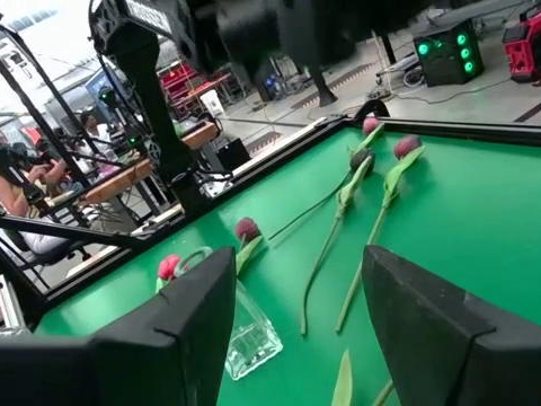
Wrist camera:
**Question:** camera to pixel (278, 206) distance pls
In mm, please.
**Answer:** The camera is 611 millimeters from pixel (278, 206).

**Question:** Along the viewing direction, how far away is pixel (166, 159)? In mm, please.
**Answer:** Approximately 676 millimeters.

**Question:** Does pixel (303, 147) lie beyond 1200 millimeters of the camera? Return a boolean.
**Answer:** false

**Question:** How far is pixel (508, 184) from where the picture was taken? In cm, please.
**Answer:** About 38.3 centimeters from the camera.

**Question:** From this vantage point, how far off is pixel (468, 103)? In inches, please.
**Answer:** Looks like 111.2 inches.

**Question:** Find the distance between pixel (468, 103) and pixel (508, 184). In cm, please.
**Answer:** 285.3 centimeters

